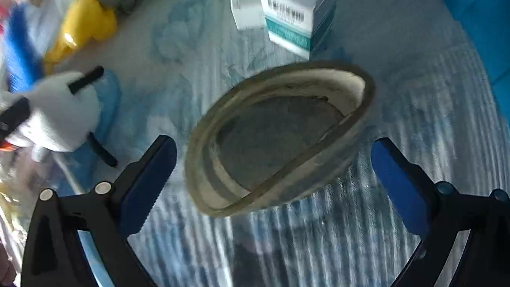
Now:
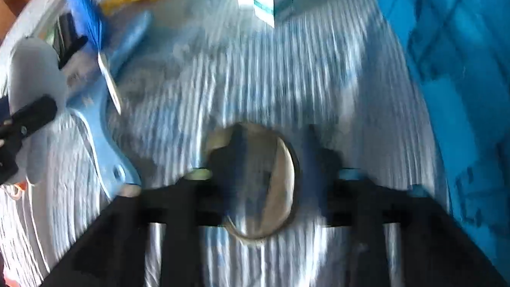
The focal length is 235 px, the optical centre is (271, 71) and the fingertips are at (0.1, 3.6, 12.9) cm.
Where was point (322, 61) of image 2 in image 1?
[394, 114]
